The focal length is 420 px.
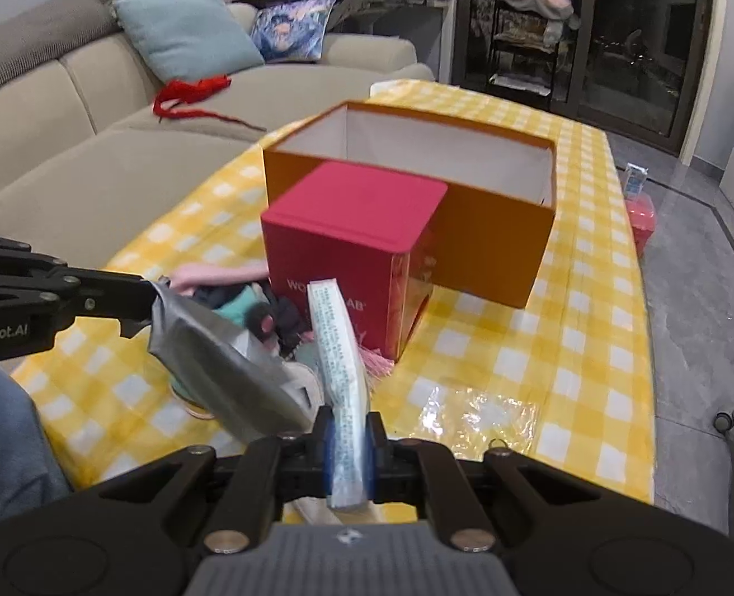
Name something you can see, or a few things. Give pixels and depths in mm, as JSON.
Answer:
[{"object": "grey pouch", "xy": [223, 369], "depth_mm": 162}, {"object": "white tissue pack", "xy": [338, 347], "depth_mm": 148}, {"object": "yellow-checked table", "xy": [570, 347], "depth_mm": 367}]

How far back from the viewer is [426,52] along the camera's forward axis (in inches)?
95.43

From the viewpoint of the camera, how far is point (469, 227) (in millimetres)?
369

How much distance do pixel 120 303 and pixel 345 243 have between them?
0.524 ft

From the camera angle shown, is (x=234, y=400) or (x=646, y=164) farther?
(x=646, y=164)

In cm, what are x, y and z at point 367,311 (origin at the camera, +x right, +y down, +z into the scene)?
(0.0, 1.0, 31.9)

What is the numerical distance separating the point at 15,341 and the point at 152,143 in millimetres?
832

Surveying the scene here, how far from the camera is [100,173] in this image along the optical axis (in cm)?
67.1

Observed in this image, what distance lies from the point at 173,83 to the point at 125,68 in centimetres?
31.1

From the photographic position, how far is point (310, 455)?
0.10 meters

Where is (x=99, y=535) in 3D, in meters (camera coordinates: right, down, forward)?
(-0.041, 0.036, 0.047)

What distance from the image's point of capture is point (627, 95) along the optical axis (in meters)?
2.16

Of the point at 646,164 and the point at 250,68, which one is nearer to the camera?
the point at 250,68

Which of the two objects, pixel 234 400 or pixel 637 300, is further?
pixel 637 300

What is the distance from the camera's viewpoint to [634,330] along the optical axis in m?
0.39

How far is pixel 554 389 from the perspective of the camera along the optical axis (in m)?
0.33

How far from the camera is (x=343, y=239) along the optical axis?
0.934 feet

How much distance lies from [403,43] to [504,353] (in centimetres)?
144.3
